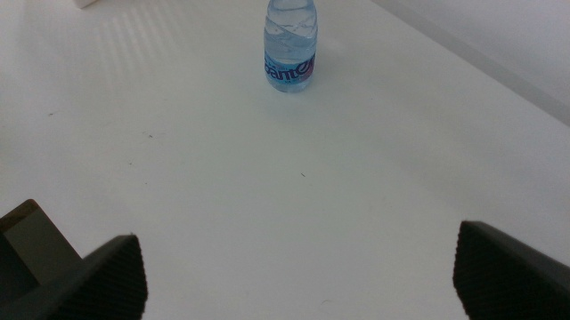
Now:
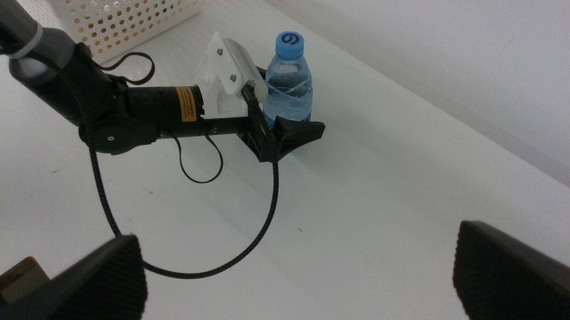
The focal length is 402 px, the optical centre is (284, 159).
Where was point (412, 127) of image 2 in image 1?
[421, 70]
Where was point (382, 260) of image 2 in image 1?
[385, 204]
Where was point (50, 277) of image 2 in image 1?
[51, 219]
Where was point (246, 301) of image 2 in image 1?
[247, 243]
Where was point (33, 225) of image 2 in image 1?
[32, 168]
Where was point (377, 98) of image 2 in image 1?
[385, 38]
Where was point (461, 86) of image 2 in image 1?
[475, 26]
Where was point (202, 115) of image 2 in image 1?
moved
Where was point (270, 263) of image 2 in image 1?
[272, 207]
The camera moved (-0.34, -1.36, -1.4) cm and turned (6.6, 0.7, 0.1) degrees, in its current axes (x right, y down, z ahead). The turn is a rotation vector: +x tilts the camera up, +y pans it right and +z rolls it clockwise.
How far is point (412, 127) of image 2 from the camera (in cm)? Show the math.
Same point in image 1: (421, 70)
Lens distortion: small
Without the rotation = (421, 70) rotated by (-6.6, -0.7, -0.1) degrees = (413, 118)
Parallax in y = 118 - 127 = -9 px, too small to triangulate
Depth ≈ 61.8 cm
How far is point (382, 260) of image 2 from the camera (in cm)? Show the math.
Same point in image 1: (385, 204)
Lens distortion: small
Without the rotation = (385, 204) rotated by (-6.6, -0.7, -0.1) degrees = (382, 251)
Parallax in y = 251 - 260 = -9 px, too small to triangulate
Depth ≈ 49.0 cm
